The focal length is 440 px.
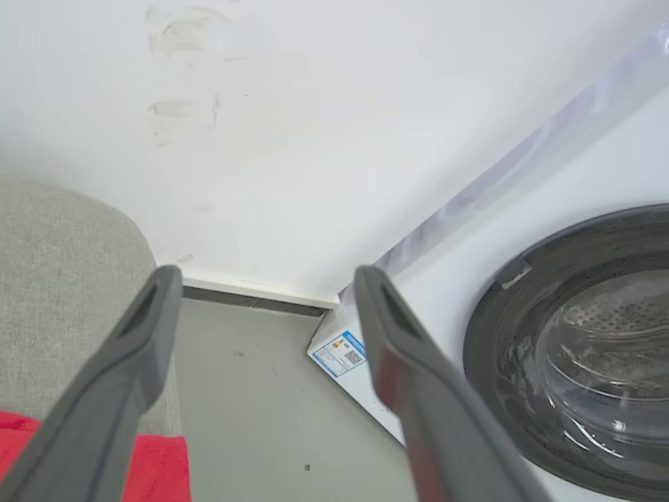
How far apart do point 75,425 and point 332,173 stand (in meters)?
0.60

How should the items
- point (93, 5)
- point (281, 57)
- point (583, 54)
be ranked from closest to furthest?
1. point (93, 5)
2. point (281, 57)
3. point (583, 54)

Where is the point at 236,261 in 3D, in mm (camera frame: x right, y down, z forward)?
(-170, 18, 737)

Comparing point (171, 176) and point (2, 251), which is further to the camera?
point (171, 176)

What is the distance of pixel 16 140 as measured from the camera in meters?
0.45

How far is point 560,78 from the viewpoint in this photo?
0.62 meters

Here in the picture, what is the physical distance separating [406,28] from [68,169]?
0.44 metres

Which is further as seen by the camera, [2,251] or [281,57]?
[281,57]

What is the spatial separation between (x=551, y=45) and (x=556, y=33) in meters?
0.01

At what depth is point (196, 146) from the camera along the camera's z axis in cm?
53.4

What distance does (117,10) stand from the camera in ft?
1.27

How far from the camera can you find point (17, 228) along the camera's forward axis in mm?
265

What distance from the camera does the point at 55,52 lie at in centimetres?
39.5

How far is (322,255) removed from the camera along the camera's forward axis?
793 millimetres

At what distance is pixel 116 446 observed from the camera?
63 millimetres

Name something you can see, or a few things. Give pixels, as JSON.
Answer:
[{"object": "washing machine", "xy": [654, 348]}]

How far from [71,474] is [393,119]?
0.59 m

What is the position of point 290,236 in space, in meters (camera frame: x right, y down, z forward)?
(-0.074, -0.025, 0.726)
